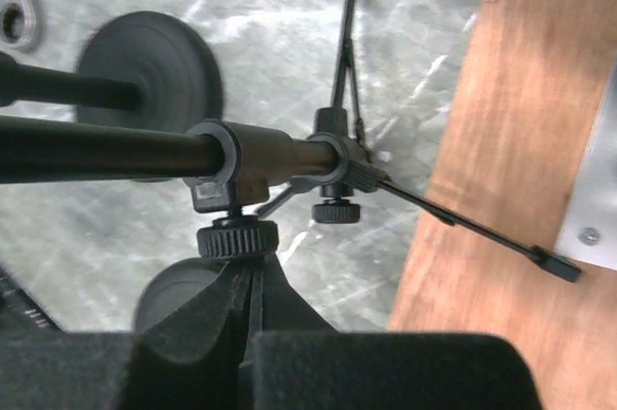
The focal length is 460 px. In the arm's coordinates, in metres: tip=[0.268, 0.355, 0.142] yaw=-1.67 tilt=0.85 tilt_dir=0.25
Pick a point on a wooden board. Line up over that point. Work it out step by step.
Wooden board: pixel (612, 335)
Spot straight below the gripper: (341, 212)
Offset right in the picture ~ 0.133 m
Offset up in the picture ~ -0.052 m
Picture right, in the arm's axes = (cos(yaw), sin(yaw)) = (cos(-1.67), sin(-1.67)) = (-0.099, -0.995)
Picture up, in the arm's axes = (-sin(yaw), cos(yaw)) = (0.995, -0.099)
Move = offset right * picture right + offset up * picture up = 0.133 * (-0.099, -0.995) + (-0.052) * (0.995, -0.099) = (-0.065, -0.127) m
New position = tip + move = (0.268, 0.355) + (-0.065, -0.127) = (0.203, 0.228) m
Distance to move = sqrt((-0.065)**2 + (-0.127)**2) = 0.143 m
Lined up already (within 0.02 m)? 0.143 >= 0.02, so no
